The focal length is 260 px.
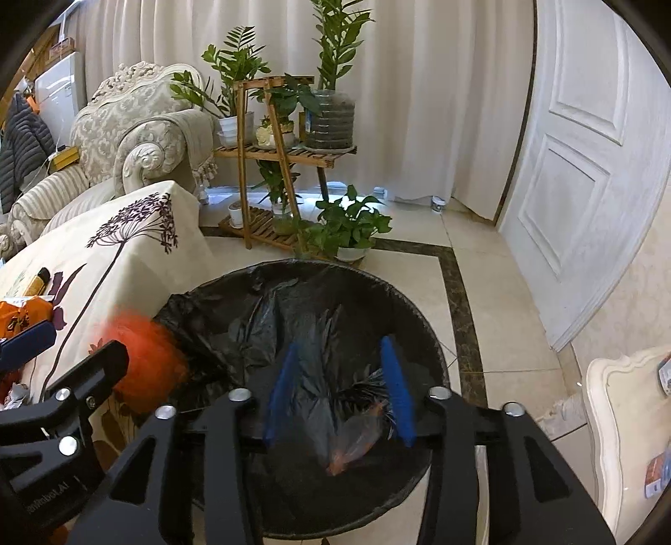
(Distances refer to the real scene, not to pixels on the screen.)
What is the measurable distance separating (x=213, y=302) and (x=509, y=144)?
1.558 m

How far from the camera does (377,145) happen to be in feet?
4.283

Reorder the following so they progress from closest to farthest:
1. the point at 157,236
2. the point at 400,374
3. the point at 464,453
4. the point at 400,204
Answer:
1. the point at 464,453
2. the point at 400,374
3. the point at 157,236
4. the point at 400,204

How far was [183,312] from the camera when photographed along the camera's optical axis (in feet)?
0.772

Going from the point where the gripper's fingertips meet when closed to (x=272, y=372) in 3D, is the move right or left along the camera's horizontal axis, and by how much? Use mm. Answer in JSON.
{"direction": "left", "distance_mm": 26}

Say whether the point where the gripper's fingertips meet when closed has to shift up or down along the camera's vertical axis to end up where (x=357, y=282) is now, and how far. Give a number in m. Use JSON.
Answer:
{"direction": "up", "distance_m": 0.036}

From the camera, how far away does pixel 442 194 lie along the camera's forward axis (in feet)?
4.734

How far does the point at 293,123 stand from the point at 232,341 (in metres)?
0.866

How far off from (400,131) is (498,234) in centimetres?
86.2

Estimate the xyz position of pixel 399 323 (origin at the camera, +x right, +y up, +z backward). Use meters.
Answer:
(0.060, -0.041, -0.247)

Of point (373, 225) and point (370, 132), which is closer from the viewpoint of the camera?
point (373, 225)

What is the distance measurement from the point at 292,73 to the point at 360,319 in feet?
4.500

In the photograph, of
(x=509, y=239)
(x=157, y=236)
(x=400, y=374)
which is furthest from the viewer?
(x=509, y=239)

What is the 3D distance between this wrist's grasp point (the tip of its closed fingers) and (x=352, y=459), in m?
0.147

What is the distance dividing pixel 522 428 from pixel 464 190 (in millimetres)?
1634

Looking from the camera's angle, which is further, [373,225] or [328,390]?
[373,225]

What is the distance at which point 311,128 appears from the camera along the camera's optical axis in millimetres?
739

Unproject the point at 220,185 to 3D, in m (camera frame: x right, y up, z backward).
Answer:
(-0.785, 0.642, -1.509)

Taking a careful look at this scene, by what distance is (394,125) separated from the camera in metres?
1.194

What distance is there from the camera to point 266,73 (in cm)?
98.6

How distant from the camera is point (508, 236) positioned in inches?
49.86

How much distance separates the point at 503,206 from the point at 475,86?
745mm

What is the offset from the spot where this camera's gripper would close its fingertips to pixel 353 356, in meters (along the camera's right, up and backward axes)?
(0.016, -0.049, -0.156)

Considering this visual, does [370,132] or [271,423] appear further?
[370,132]

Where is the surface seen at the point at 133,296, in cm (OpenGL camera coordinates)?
(-17.8, -1.3, -17.1)

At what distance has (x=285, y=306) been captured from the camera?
28.2 centimetres

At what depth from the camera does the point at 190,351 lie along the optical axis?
22.8 cm
